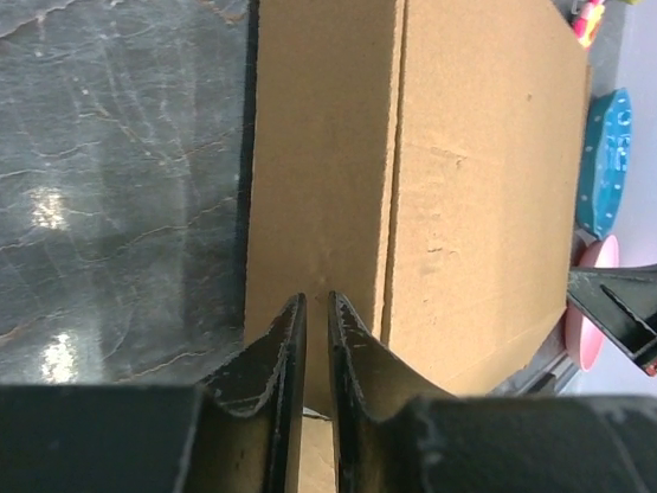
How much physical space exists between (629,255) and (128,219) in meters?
0.76

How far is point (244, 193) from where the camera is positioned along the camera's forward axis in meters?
0.19

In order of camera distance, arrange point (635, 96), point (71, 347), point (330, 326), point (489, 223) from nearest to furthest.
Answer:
point (330, 326) < point (71, 347) < point (489, 223) < point (635, 96)

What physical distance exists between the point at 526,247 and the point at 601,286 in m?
0.12

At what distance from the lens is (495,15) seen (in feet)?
0.66

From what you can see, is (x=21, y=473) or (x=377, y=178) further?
(x=377, y=178)

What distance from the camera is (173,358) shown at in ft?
0.58

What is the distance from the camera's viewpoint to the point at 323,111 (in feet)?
0.51

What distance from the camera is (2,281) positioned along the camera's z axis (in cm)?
13.0

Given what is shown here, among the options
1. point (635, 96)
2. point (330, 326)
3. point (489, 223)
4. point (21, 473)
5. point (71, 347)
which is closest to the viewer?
point (21, 473)

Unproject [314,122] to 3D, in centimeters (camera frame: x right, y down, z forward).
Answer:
(-0.5, -4.2, 15.7)

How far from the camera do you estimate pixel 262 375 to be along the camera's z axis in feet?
0.27

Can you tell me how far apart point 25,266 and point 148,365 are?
0.06 m

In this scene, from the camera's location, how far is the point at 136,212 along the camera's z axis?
157 millimetres

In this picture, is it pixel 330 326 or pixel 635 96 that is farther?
pixel 635 96

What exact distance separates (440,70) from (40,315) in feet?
0.51

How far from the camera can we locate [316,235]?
0.16 m

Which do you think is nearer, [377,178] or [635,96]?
[377,178]

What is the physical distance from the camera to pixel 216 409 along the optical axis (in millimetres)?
40

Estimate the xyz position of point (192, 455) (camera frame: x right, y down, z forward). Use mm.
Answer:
(-12, 18, 39)

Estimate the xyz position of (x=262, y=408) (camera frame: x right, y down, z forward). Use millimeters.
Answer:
(-9, 22, 63)

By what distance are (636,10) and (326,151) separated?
2.424 ft

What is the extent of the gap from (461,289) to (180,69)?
141mm
